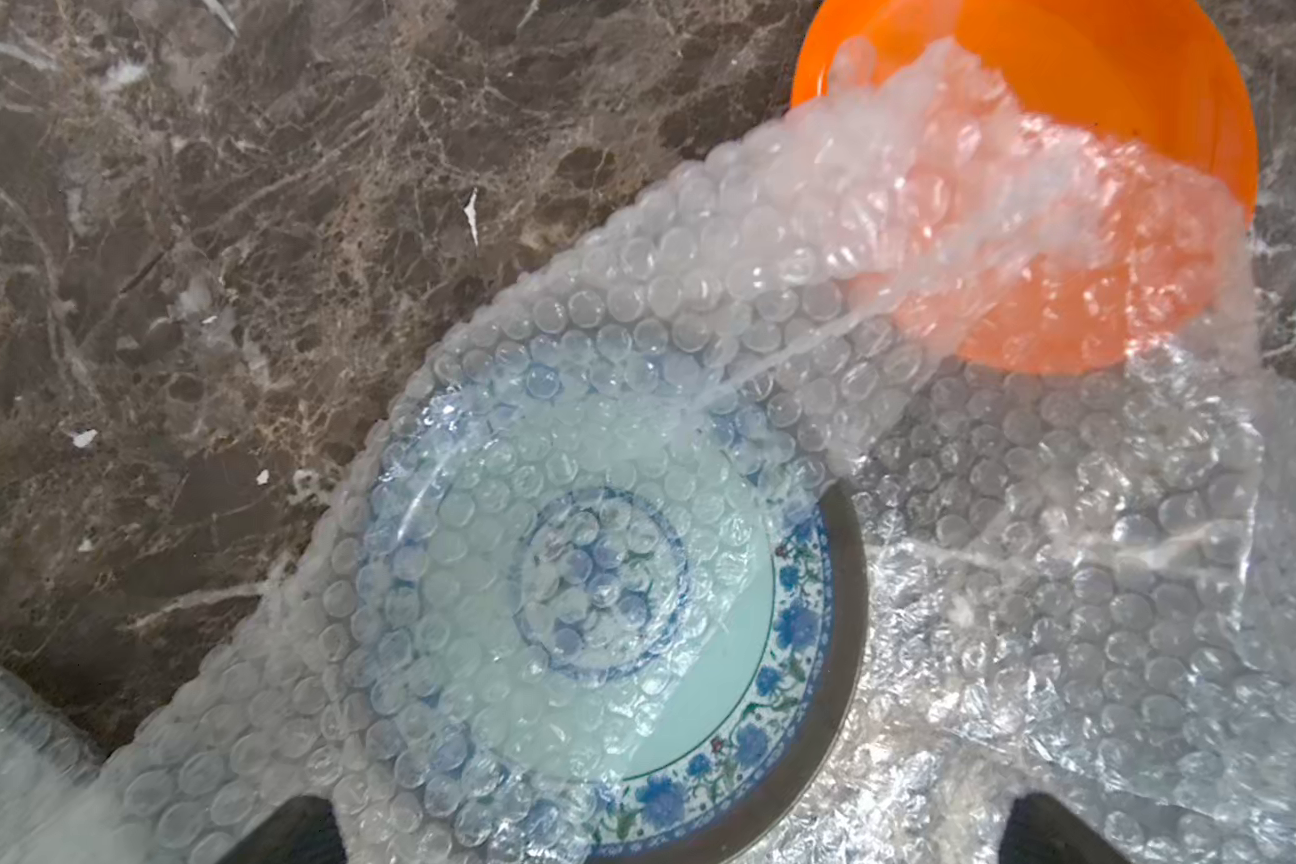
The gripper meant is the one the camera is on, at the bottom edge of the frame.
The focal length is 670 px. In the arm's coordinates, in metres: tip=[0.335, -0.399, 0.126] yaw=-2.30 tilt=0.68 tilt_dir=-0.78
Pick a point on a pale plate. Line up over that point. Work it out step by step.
Pale plate: pixel (713, 685)
Spot straight below the gripper: (655, 715)
Gap right in the image: about 0.017 m
Gap up in the image: about 0.008 m
Image right, in the arm's axes = (cos(yaw), sin(yaw)) = (cos(-2.30), sin(-2.30)) = (-0.666, -0.746)
Image up, in the arm's axes = (-sin(yaw), cos(yaw)) = (0.746, -0.666)
Move = gap right * image right + gap up * image up = 0.017 * (-0.666, -0.746) + 0.008 * (0.746, -0.666) = (-0.005, -0.018) m
Goal = tip + move = (0.335, -0.399) + (-0.005, -0.018) = (0.330, -0.417) m
Length of the move = sqrt((-0.005)^2 + (-0.018)^2) = 0.019 m
Lined up to begin with (within 0.02 m)? 0.019 < 0.02, so yes
